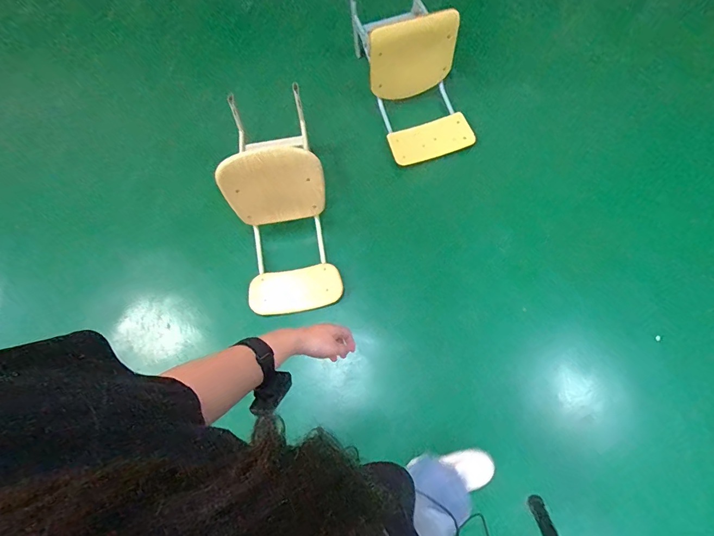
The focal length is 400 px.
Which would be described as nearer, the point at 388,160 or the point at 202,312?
the point at 202,312

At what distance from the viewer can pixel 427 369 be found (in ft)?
5.57

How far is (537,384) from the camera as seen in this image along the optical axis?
1652 millimetres

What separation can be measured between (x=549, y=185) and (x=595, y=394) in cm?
125.1

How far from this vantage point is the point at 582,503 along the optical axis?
151.3 cm

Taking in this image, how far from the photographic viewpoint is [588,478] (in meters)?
1.52

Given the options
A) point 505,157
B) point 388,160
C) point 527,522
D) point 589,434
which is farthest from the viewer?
point 505,157

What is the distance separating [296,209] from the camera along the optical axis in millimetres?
1595

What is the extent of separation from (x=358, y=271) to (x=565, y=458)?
110.6 centimetres

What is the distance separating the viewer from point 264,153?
1.31 meters

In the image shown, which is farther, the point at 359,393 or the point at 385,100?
the point at 385,100

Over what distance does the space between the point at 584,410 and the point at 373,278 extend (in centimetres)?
94.9

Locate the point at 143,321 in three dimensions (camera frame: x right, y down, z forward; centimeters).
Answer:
(-78.4, 19.7, 147.8)

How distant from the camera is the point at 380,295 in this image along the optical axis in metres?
1.76

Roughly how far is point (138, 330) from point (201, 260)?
340mm

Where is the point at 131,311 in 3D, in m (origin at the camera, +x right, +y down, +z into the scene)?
(-0.826, 0.160, 1.474)

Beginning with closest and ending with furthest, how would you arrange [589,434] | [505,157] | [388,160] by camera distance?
1. [589,434]
2. [388,160]
3. [505,157]

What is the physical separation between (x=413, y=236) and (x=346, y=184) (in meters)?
0.39

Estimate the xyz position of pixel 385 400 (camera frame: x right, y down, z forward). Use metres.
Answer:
(0.119, 0.554, 1.677)

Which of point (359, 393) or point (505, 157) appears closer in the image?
point (359, 393)

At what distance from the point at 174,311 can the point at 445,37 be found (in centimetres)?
163.0

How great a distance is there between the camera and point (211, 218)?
4.993 feet

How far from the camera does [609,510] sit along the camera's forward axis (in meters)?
1.48
